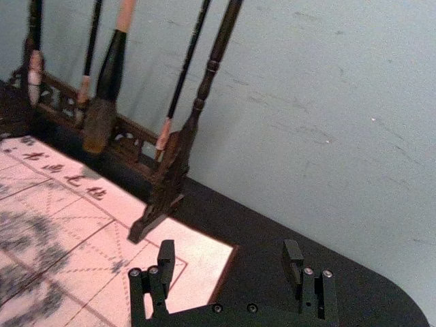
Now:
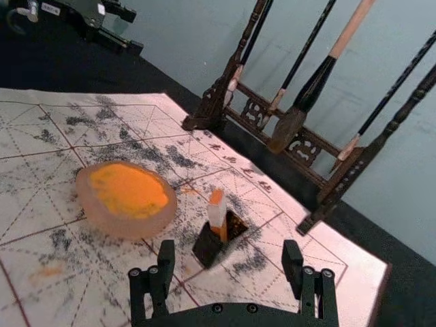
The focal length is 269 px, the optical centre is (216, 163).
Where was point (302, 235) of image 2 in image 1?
[135, 242]
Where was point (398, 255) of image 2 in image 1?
[254, 231]
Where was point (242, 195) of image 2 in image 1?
[56, 213]
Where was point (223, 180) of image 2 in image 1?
[28, 199]
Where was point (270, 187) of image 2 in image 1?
[104, 192]
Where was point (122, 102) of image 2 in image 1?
out of view
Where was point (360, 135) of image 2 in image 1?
[170, 118]
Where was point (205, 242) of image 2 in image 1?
out of view
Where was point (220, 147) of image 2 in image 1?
[42, 155]
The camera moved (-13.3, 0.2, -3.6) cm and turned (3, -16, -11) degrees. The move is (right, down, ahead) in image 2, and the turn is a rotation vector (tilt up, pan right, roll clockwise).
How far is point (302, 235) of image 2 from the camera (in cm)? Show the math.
In image 1: (135, 242)
Lens distortion: small
Corrected for the turn = (135, 242) rotated by (-3, 16, 11) degrees = (197, 244)
Shift in x = 197 − 302 = -105 px
Pixels from centre = 197 − 216 = -19 px
Depth = (focal length × move right − pixels from centre × move ahead) ÷ shift = (269 × (-13.3) − (-19) × (-3.6)) ÷ (-105) = (-3577.7 − 68.4) ÷ (-105) = -3646.1 ÷ (-105) = 34.7 cm
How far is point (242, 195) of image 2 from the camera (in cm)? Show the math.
In image 1: (56, 213)
Lens distortion: small
Corrected for the turn = (56, 213) rotated by (-3, 16, 11) degrees = (137, 200)
Shift in x = 137 − 242 = -105 px
Pixels from centre = 137 − 216 = -79 px
Depth = (focal length × move right − pixels from centre × move ahead) ÷ shift = (269 × (-13.3) − (-79) × (-3.6)) ÷ (-105) = (-3577.7 − 284.4) ÷ (-105) = -3862.1 ÷ (-105) = 36.8 cm
